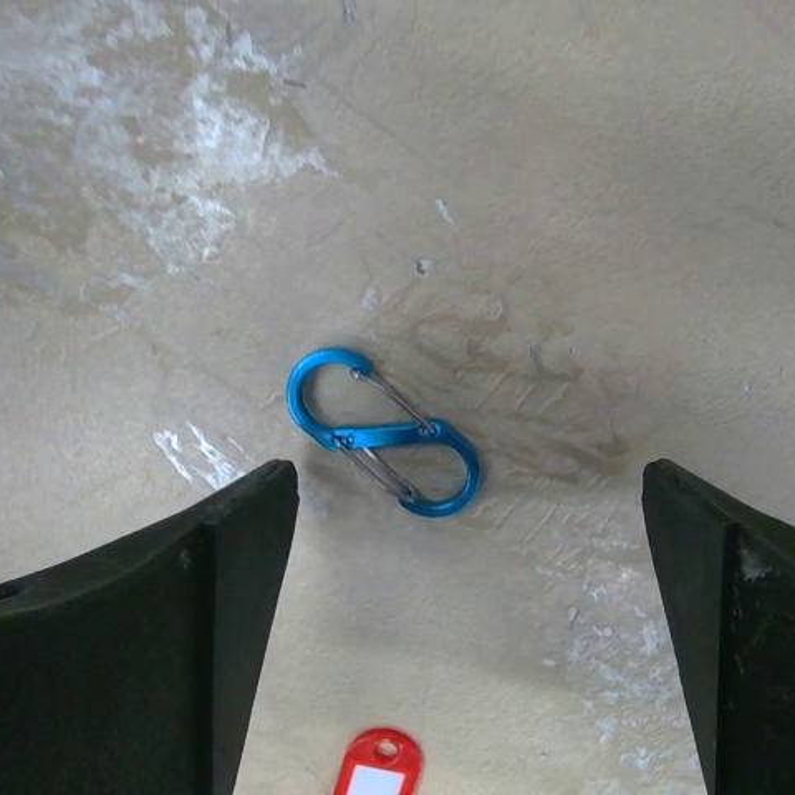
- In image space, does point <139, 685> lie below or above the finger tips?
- below
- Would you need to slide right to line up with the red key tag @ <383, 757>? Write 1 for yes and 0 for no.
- 0
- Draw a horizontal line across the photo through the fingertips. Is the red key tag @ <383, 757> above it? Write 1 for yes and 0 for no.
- 0
